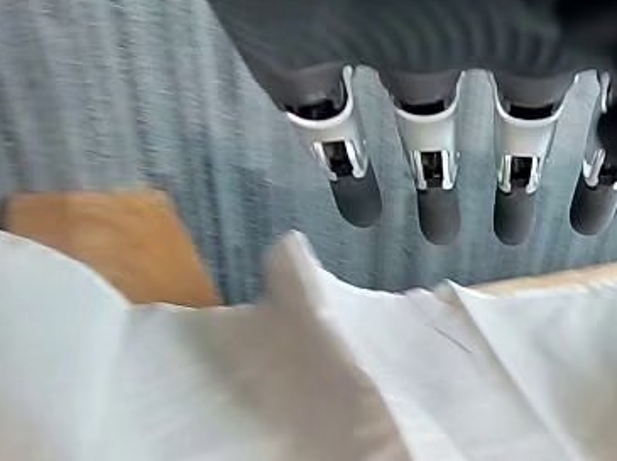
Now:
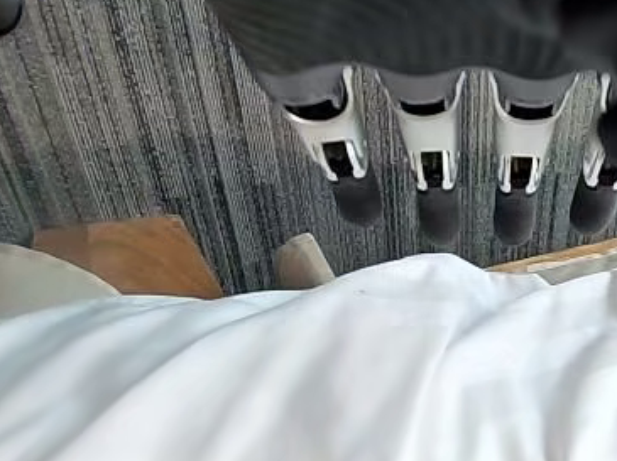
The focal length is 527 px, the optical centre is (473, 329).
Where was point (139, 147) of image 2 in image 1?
[128, 119]
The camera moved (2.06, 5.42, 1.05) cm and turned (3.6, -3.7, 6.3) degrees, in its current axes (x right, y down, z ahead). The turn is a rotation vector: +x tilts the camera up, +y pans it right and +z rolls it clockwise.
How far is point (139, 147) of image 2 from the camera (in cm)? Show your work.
Match in image 1: (128, 119)
Lens distortion: small
Corrected for the turn = (128, 119) rotated by (-3.6, 3.7, -6.3) degrees = (163, 198)
Shift in y = 198 - 147 = 51 px
Pixels from centre = 198 - 329 = -131 px
Depth = (focal length · move down - pixels from centre · move ahead) / shift = (527 · 5.42 - (-131) · 1.05) / 51 = (2856.34 - (-137.55)) / 51 = 2993.89 / 51 = 58.7 cm
